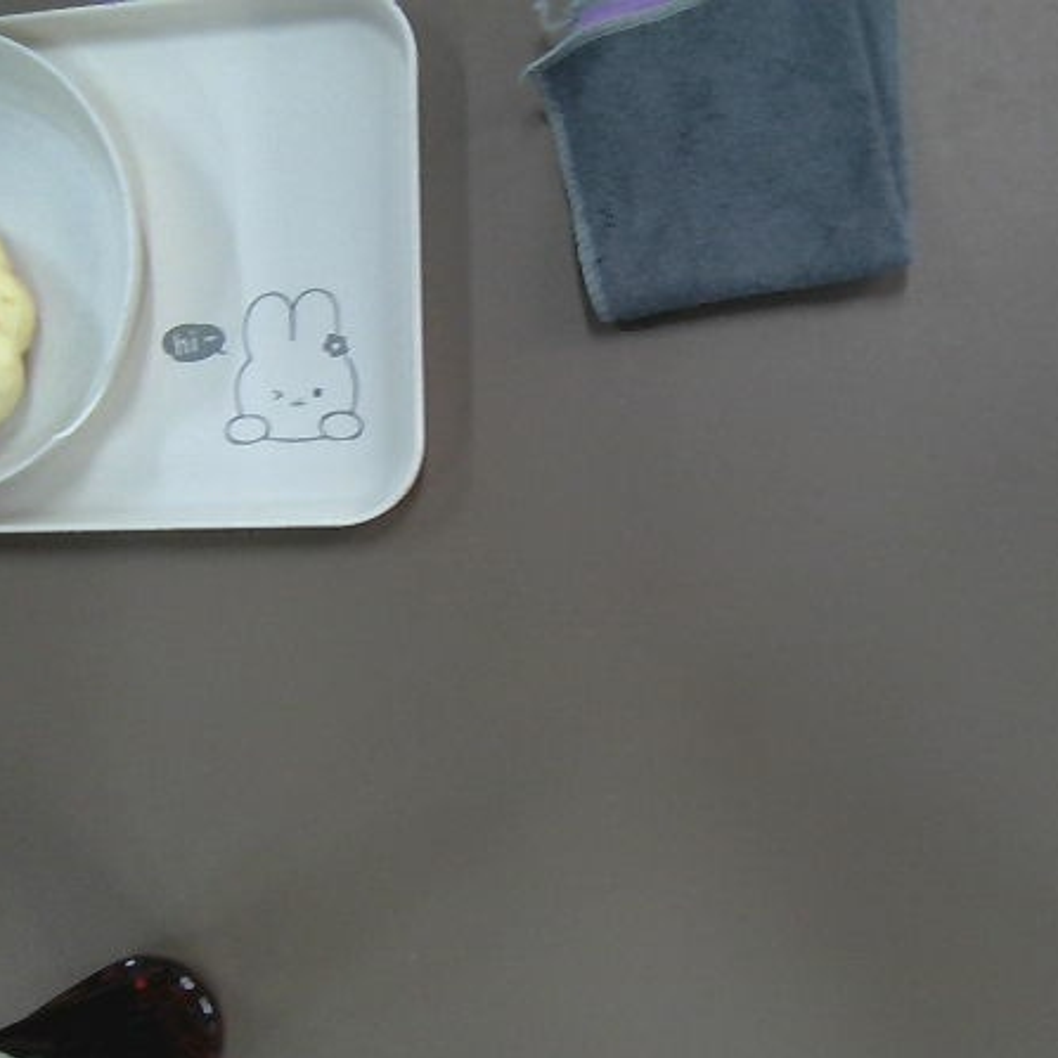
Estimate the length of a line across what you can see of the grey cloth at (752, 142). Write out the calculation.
Real span ≈ 12.9 cm
Endpoints: (564, 176), (900, 117)
Apparent span = √((900 - 564)² + (176 - 117)²) = 341 px
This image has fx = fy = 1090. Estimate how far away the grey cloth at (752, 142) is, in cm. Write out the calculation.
Distance = focal length · real span / apparent span = 1090 · 12.9 / 341 = 41.2 cm
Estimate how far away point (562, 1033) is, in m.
0.430
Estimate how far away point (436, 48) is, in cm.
44.7
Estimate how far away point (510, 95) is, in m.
0.441
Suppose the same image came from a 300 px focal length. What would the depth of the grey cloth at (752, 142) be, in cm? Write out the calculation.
Distance = focal length · real span / apparent span = 300 · 12.9 / 341 = 11.3 cm
